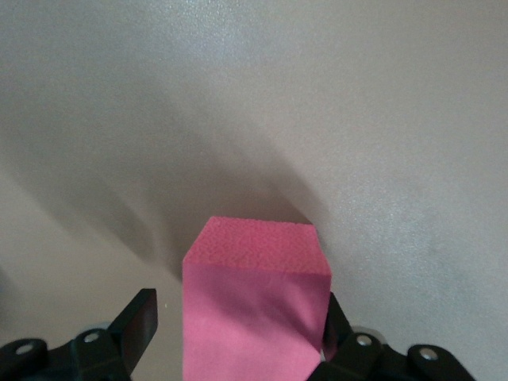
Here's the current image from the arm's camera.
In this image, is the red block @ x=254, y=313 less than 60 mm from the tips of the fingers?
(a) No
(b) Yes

(b) Yes

